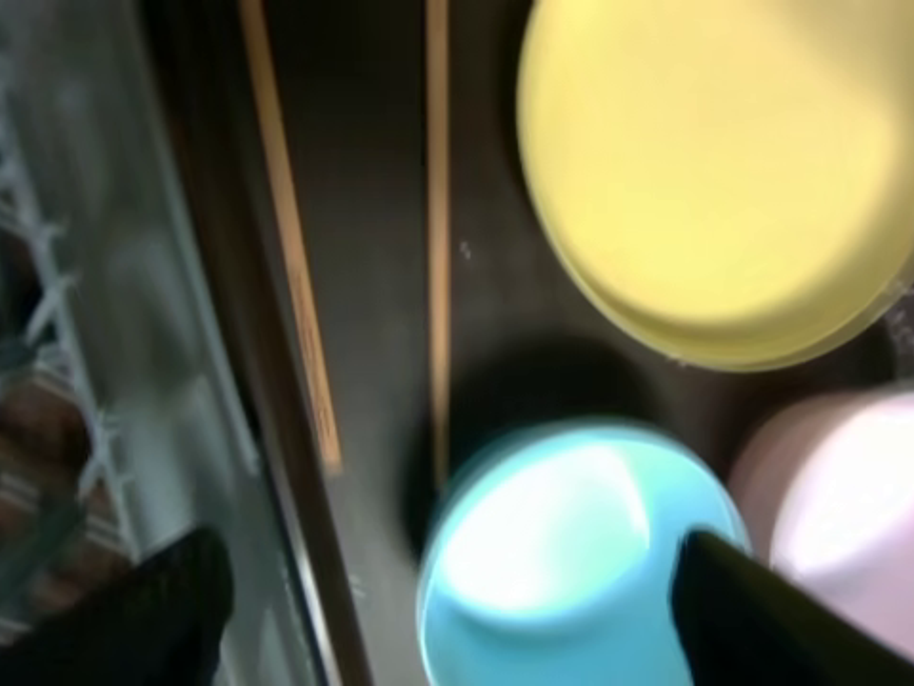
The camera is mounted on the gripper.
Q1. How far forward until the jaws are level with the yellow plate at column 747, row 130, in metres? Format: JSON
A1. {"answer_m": 0.191}

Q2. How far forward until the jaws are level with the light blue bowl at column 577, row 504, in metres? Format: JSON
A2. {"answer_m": 0.128}

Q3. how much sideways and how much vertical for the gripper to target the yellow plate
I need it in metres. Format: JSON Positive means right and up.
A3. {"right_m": 0.123, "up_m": 0.040}

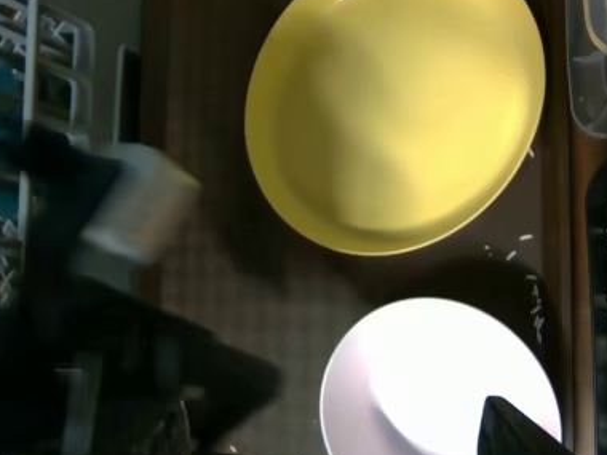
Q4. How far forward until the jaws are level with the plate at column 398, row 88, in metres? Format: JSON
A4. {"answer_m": 0.261}

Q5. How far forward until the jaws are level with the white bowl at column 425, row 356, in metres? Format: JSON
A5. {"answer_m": 0.175}

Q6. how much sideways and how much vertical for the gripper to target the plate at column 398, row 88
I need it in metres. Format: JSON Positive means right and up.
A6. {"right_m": 0.042, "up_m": 0.030}

